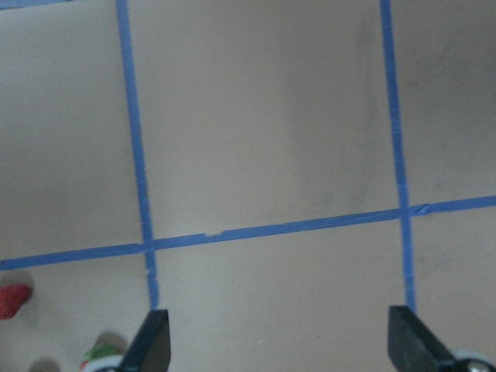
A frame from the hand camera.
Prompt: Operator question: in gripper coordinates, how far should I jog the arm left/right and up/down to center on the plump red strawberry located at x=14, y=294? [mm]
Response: It's 223 millimetres left and 55 millimetres down in the gripper's frame.

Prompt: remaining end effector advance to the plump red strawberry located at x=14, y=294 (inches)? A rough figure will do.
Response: Approx. 6 inches.

